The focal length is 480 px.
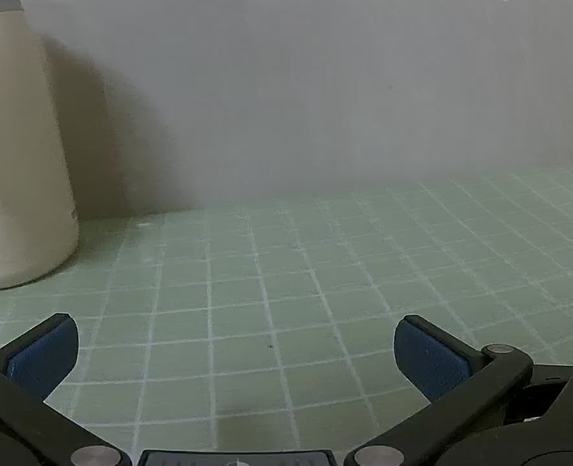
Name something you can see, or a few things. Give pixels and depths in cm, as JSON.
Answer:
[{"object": "green grid mat", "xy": [336, 273], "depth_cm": 34.4}]

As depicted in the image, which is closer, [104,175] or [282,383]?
[282,383]

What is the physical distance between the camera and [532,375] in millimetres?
86

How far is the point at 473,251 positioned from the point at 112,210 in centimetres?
34.7

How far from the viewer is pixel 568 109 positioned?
19.95 inches

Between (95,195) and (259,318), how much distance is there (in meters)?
0.259

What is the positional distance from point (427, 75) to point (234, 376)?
0.369 meters

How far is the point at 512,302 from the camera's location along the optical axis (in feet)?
0.954

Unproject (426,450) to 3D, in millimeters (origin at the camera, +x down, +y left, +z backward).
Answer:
(31, -20, -62)

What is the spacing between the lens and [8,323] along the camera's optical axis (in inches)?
11.41

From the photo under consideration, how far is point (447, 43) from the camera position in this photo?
458 millimetres

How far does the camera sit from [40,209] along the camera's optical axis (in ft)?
1.095

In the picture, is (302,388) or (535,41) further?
(535,41)

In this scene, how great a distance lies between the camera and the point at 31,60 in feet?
1.026

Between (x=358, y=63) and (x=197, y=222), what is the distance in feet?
0.726

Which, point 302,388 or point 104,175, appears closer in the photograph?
point 302,388

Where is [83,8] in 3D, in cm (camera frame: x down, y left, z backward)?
(-21.4, 19.0, -39.3)

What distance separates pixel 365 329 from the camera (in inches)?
11.04
